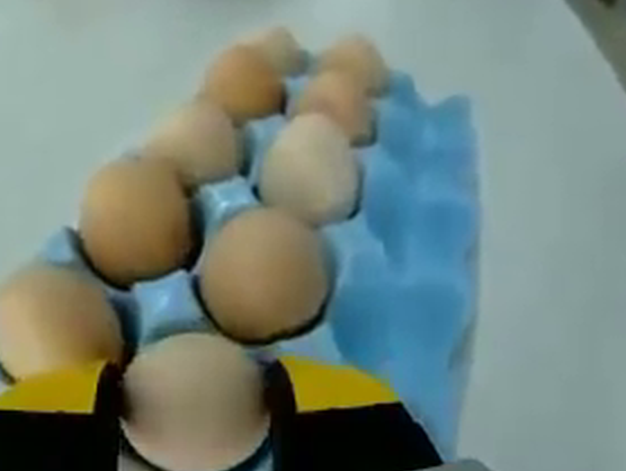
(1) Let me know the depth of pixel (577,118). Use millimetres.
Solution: It's roughly 355 mm from the lens.
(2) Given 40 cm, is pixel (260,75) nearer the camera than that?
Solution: Yes.
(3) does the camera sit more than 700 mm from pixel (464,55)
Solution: No.
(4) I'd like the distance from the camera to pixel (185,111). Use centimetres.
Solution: 17.6 cm from the camera.
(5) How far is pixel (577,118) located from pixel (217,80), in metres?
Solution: Straight line: 0.311 m.
